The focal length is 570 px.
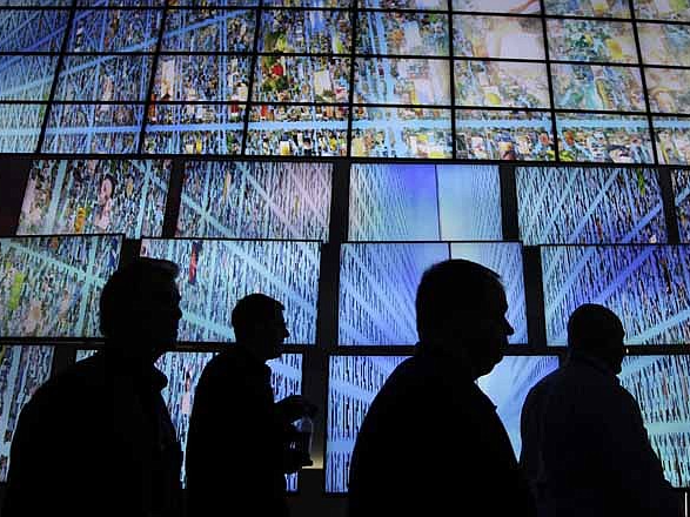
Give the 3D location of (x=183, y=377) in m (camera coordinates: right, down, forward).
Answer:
(-1.06, 0.78, 3.75)

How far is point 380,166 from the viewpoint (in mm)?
4401

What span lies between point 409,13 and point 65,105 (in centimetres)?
297

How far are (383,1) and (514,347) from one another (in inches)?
125

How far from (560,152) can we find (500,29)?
1260 mm

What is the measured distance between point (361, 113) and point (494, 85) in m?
1.13

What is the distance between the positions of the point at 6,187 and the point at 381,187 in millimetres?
2979

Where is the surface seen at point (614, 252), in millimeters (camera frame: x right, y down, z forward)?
(1930, -46, 4029)

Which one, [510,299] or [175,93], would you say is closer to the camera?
[510,299]

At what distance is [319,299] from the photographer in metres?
3.99

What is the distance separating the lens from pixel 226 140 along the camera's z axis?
4.49 metres

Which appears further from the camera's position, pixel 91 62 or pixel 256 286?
pixel 91 62

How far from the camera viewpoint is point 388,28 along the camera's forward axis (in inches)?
191

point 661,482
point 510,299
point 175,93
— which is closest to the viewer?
point 661,482

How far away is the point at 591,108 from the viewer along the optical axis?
461 cm

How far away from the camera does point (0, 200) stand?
4.54 m

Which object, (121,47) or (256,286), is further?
(121,47)

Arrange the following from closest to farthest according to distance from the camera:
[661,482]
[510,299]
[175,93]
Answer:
[661,482] < [510,299] < [175,93]

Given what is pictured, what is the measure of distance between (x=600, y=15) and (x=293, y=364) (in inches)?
158

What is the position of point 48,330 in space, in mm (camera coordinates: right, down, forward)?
(-2015, 493, 3912)

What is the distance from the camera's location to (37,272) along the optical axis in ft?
13.4

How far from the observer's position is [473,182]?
437 cm

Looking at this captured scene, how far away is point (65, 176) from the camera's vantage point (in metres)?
4.45
